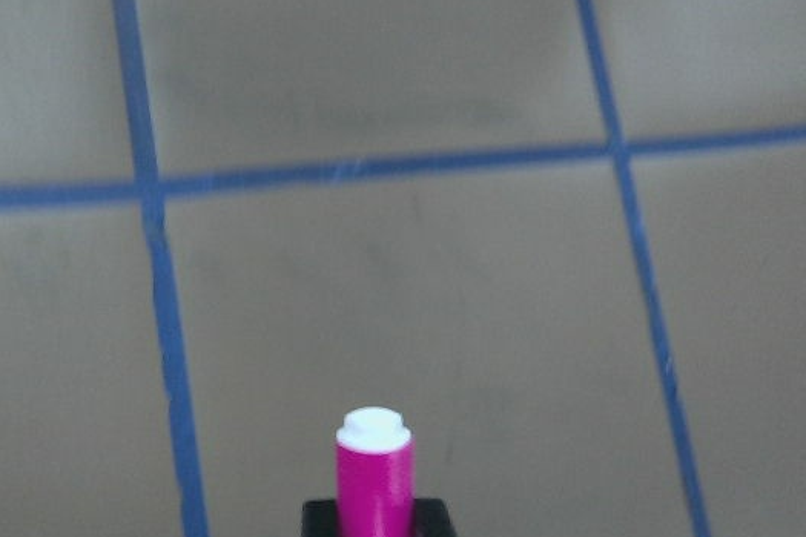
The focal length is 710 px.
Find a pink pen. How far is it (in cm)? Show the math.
Position in the image: (373, 439)
Opposite edges: (340, 533), (410, 533)
Apparent size = 410 − 340 = 70 px
True size ≈ 1.4 cm
Distance = focal length × true size / apparent size = 710 × 1.4 / 70 = 14.2 cm
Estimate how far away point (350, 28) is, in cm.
33.9
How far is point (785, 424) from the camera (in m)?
0.368
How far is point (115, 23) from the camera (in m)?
0.308
